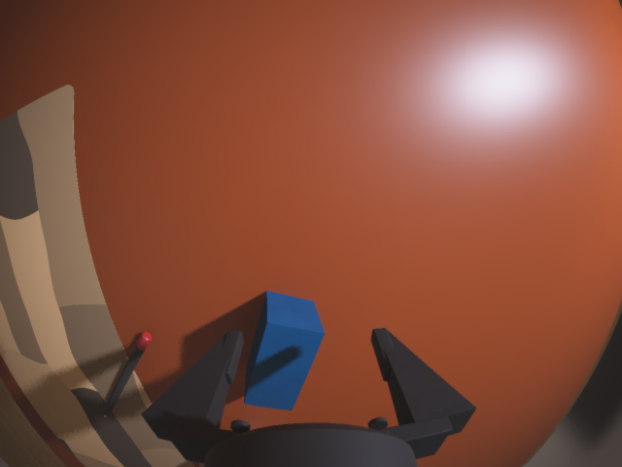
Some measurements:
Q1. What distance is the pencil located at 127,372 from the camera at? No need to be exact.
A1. 16 centimeters.

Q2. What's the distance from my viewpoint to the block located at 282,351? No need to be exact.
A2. 14 centimeters.

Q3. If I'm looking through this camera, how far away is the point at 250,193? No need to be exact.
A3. 15 centimeters.

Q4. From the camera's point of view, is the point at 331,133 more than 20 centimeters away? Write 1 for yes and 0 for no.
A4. 0

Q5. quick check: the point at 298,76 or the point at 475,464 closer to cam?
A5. The point at 298,76.

